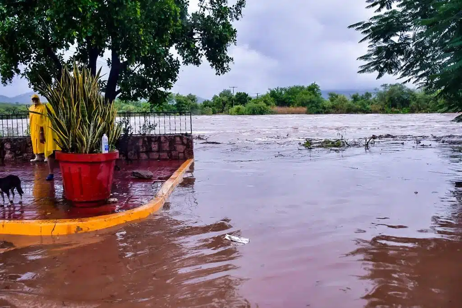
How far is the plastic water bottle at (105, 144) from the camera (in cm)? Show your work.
Edges: (105, 133), (104, 153)
True size ≈ 27.6 cm
Size in the image = √((105 − 104)² + (153 − 133)²) = 20 px
Focal length ≈ 400 px
Depth = focal length × true size ÷ size in the image = 400 × 27.6 ÷ 20 = 552.0 cm
